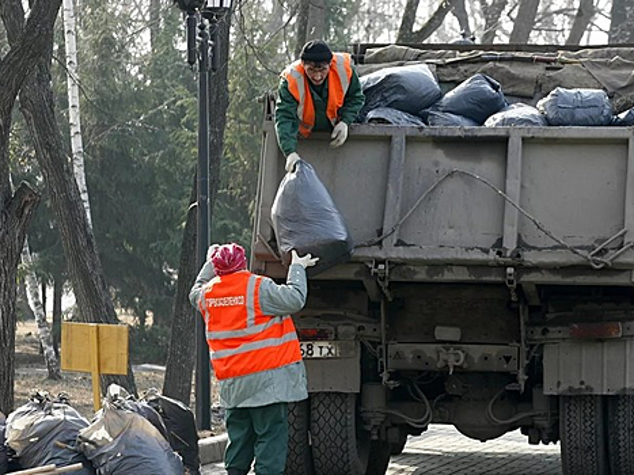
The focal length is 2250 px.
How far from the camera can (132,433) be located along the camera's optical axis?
11148mm

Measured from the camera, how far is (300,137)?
42.0ft

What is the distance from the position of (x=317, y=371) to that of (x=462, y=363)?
910 millimetres

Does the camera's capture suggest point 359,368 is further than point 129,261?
No

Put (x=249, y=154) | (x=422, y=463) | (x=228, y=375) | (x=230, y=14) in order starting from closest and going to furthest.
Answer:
(x=228, y=375) → (x=422, y=463) → (x=230, y=14) → (x=249, y=154)

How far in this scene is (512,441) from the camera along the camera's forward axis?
1811 cm

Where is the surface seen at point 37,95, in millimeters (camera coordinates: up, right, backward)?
(1271, -2504, -20155)

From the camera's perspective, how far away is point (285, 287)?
11669 millimetres

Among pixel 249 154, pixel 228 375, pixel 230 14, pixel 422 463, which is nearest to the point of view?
pixel 228 375

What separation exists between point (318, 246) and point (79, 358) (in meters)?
2.31

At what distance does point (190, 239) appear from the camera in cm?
2064

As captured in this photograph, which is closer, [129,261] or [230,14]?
[230,14]

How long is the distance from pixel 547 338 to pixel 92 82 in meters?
22.4

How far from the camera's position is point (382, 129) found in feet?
41.4

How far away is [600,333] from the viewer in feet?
41.8

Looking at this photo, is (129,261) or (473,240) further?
(129,261)

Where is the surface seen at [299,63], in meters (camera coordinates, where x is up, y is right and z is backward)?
(1.01, -0.10, -13.02)

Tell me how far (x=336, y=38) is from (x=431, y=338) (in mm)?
23012

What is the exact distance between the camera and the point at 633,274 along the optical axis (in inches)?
471

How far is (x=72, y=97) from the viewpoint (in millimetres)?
26831

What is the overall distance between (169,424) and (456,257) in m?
1.96

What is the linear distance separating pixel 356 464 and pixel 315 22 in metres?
14.0

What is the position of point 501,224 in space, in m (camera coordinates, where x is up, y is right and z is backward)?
(0.07, 1.01, -12.22)
